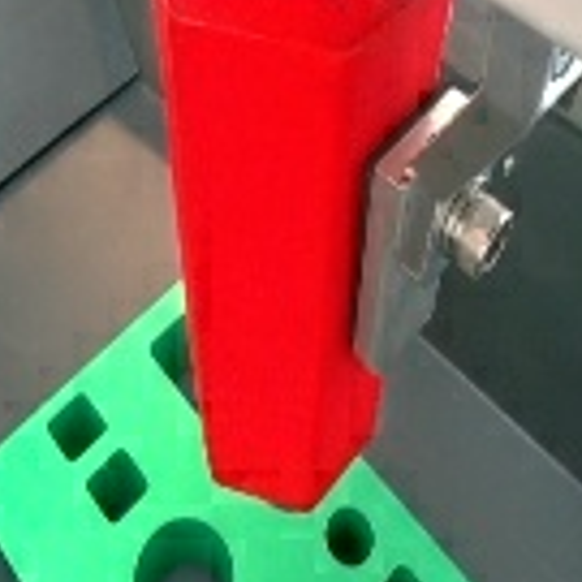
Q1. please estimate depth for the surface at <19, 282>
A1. The estimated depth of the surface at <19, 282> from the camera is 0.491 m.

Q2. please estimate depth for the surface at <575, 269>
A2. The estimated depth of the surface at <575, 269> from the camera is 0.399 m.

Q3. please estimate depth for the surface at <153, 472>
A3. The estimated depth of the surface at <153, 472> from the camera is 0.372 m.

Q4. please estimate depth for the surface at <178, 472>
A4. The estimated depth of the surface at <178, 472> from the camera is 0.373 m.

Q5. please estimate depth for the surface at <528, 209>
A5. The estimated depth of the surface at <528, 209> from the camera is 0.406 m.

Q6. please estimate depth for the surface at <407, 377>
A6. The estimated depth of the surface at <407, 377> from the camera is 0.473 m.

